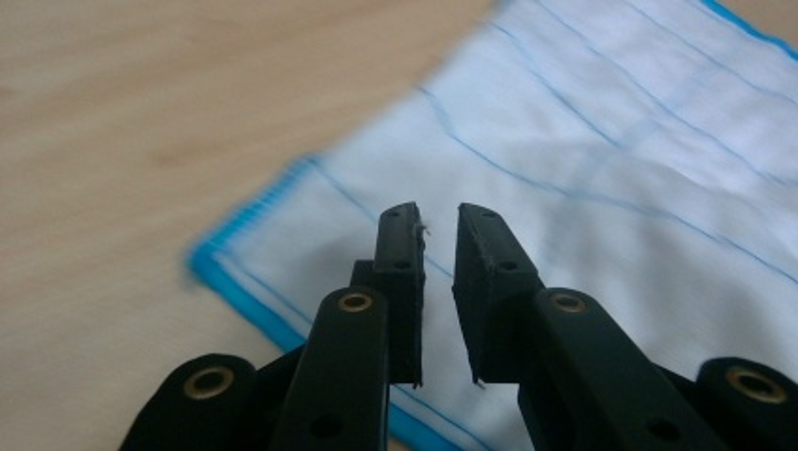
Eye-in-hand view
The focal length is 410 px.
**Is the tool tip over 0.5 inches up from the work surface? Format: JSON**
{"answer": true}

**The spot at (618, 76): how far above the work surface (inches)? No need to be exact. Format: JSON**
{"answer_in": 0}

